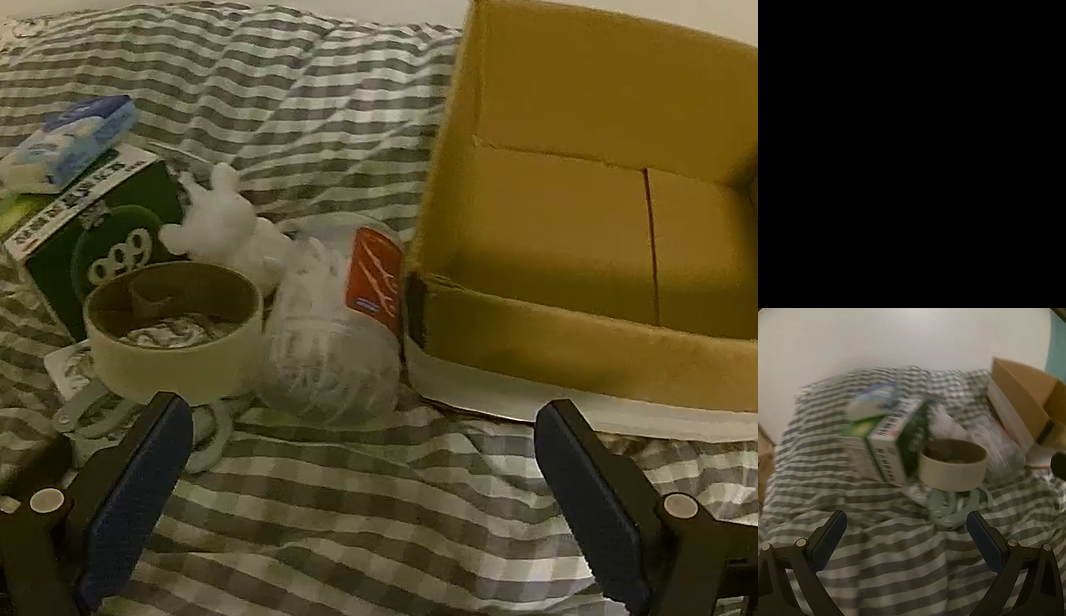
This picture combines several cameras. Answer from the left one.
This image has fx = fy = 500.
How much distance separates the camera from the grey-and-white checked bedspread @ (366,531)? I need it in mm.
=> Close to 168 millimetres.
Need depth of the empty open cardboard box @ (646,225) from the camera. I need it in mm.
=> About 258 millimetres.
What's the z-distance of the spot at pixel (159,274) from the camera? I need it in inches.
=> That's 8.8 inches.
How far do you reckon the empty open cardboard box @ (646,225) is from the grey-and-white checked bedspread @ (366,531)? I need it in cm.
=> About 22.4 centimetres apart.
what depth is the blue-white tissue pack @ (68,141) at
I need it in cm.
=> 19.3 centimetres, roughly.
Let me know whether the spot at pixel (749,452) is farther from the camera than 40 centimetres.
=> No.
